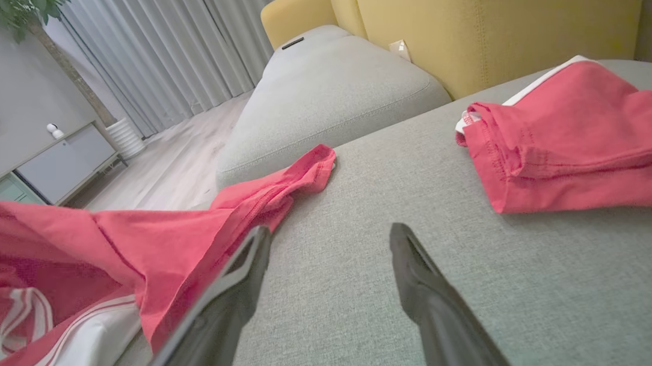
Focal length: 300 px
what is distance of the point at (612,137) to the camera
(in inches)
Looks like 7.3 in.

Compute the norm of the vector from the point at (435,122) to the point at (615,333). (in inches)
Just about 11.3 in.

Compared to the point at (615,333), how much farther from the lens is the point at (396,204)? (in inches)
My estimate is 5.1 in.

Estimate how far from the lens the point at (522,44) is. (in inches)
Close to 19.7 in.

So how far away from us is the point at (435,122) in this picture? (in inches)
Estimated at 14.8 in.

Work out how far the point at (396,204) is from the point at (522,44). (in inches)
It comes to 17.1 in.

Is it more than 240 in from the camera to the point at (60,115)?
no

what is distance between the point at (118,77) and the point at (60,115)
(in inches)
Somewhere around 37.1 in.

